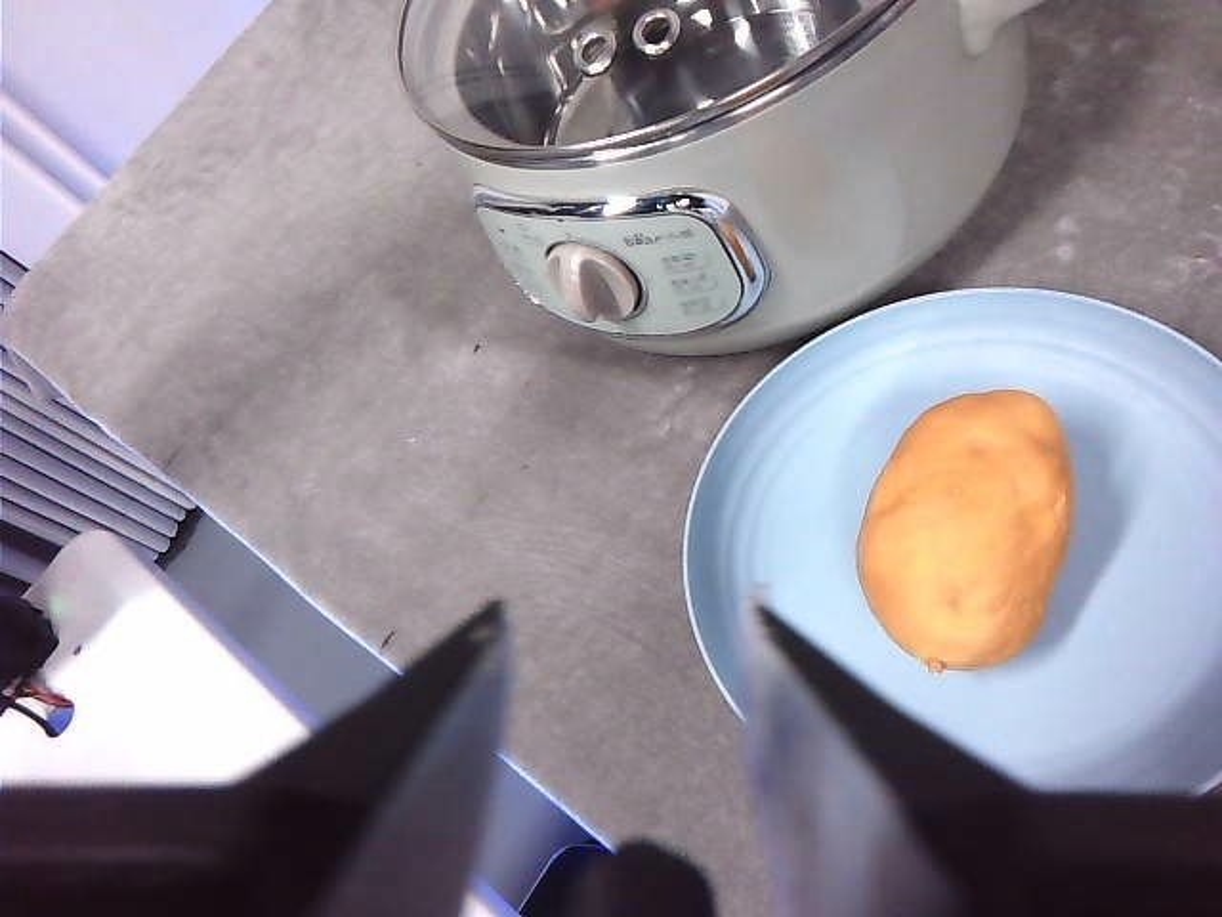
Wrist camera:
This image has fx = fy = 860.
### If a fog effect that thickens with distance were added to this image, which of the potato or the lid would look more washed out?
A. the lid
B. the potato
A

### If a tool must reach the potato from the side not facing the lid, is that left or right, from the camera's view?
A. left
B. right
B

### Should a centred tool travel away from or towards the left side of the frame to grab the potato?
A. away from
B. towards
A

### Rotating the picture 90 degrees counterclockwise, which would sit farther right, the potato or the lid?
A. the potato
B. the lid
A

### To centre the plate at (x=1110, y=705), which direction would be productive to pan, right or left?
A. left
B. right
B

